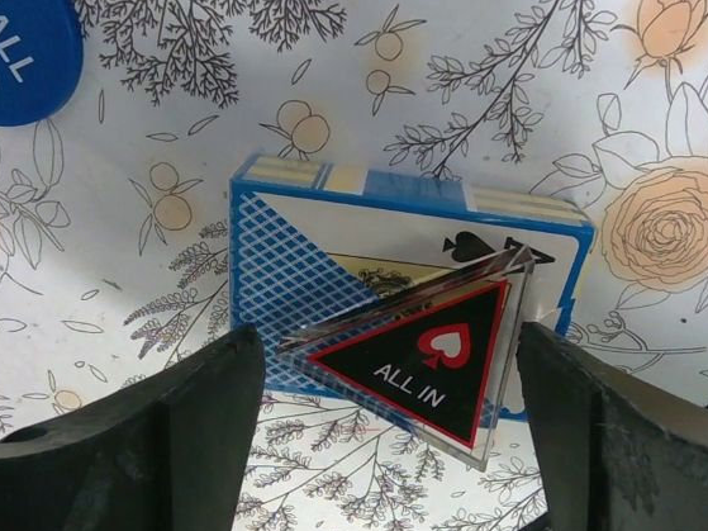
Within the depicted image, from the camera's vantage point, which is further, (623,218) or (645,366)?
(645,366)

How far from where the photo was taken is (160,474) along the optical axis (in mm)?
88

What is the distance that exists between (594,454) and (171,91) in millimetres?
130

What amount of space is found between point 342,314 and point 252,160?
0.047 m

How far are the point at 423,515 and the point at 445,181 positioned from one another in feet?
0.457

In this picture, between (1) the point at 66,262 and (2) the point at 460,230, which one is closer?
(2) the point at 460,230

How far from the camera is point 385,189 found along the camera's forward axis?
0.136 m

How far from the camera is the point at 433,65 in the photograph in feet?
0.444

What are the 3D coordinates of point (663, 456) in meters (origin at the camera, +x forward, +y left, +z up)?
(0.068, -0.040, -0.025)

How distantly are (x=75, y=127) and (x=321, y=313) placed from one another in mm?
83

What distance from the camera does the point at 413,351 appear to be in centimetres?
14.3

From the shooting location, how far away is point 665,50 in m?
0.128

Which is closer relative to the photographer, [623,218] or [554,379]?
[554,379]

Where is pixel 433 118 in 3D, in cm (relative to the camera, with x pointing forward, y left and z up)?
(14.2, -2.1, 3.8)

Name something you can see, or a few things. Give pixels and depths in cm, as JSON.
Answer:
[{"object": "blue deck", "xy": [295, 257], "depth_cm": 14.1}]

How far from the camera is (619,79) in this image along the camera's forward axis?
13.2cm

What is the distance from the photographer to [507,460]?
19.7 centimetres

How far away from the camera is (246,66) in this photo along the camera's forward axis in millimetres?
141
